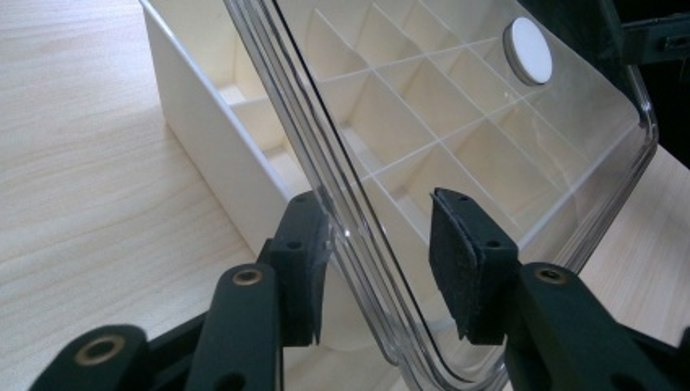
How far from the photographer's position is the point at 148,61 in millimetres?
226

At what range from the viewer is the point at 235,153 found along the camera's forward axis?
5.18 inches

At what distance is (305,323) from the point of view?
0.243ft

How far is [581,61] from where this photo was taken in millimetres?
249

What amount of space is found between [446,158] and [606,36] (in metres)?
0.156

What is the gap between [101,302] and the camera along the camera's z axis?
0.148 m

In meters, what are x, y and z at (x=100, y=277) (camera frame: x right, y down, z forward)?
(-0.106, 0.036, 0.153)

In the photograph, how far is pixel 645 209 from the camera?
343 mm

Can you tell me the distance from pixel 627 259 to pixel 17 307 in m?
0.394

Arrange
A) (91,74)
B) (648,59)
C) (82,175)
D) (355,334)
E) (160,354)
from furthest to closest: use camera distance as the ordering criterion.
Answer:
(648,59), (91,74), (82,175), (355,334), (160,354)

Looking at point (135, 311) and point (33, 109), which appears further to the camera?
point (33, 109)

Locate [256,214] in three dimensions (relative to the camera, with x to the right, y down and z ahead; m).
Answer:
(-0.036, 0.008, 0.146)

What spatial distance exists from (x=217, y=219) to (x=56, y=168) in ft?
0.261

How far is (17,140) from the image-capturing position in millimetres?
171

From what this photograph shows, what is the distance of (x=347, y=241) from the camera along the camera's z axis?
86 millimetres

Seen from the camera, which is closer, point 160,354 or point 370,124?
point 160,354

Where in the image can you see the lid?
(572,114)

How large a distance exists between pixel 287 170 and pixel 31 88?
5.61 inches
